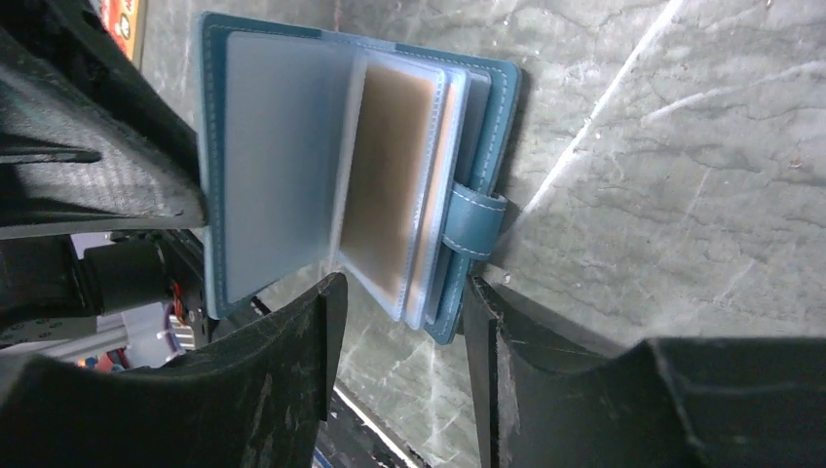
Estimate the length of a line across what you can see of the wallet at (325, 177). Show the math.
Real size ≈ 9.7 cm
Endpoints: (199, 163), (502, 198)
Apparent size = √((502 − 199)² + (198 − 163)²) = 305 px
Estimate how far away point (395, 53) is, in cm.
15.7
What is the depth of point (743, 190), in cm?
9.8
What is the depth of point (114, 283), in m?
0.35
